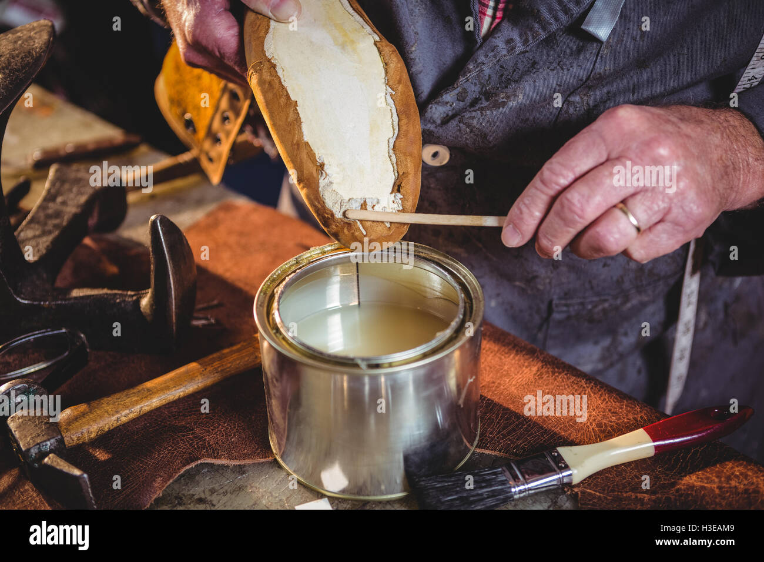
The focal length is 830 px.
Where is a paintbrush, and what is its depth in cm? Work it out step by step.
Location: (570, 461)
Edges: (420, 501), (750, 415)
Size in pixels = sqrt((750 - 420)^2 + (501 - 415)^2) = 341 px
Physical size ≈ 19.2 cm
Depth = focal length * physical size / size in pixels = 830 * 19.2 / 341 = 46.7 cm
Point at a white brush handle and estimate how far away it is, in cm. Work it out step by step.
Location: (654, 440)
Edges: (568, 464), (753, 411)
Size in pixels = sqrt((753 - 568)^2 + (464 - 411)^2) = 192 px
Physical size ≈ 11.1 cm
Depth = focal length * physical size / size in pixels = 830 * 11.1 / 192 = 48.0 cm
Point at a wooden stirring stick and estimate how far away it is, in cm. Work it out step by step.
Location: (427, 218)
Edges: (344, 215), (503, 223)
Size in pixels = sqrt((503 - 344)^2 + (223 - 215)^2) = 159 px
Physical size ≈ 9.6 cm
Depth = focal length * physical size / size in pixels = 830 * 9.6 / 159 = 50.1 cm
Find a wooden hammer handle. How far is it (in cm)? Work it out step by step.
Location: (154, 393)
Edges: (61, 432), (258, 348)
Size in pixels = sqrt((258 - 61)^2 + (432 - 348)^2) = 214 px
Physical size ≈ 13.7 cm
Depth = focal length * physical size / size in pixels = 830 * 13.7 / 214 = 53.1 cm
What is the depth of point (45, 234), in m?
0.63
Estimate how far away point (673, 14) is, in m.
0.54
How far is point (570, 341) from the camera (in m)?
0.70
